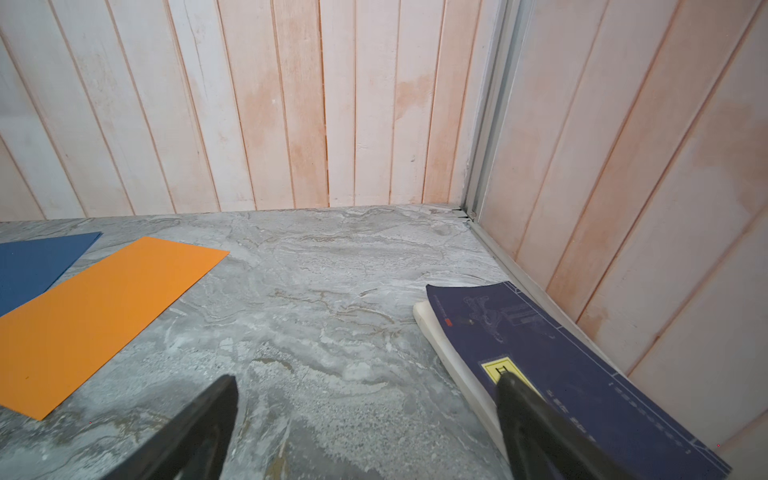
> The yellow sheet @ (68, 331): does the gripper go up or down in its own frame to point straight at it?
Shift down.
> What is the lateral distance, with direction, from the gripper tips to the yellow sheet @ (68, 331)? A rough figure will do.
About 0.30 m left.
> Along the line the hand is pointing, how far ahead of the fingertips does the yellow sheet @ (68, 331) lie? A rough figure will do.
0.13 m or so.
